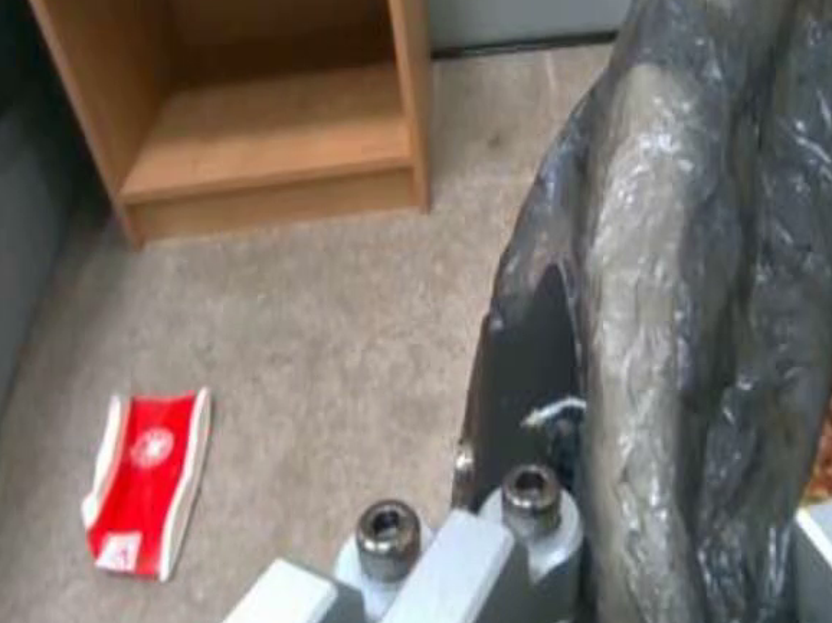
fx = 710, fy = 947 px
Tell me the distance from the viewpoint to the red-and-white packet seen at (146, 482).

I'd say 67.5 cm.

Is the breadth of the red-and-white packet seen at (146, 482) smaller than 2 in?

no

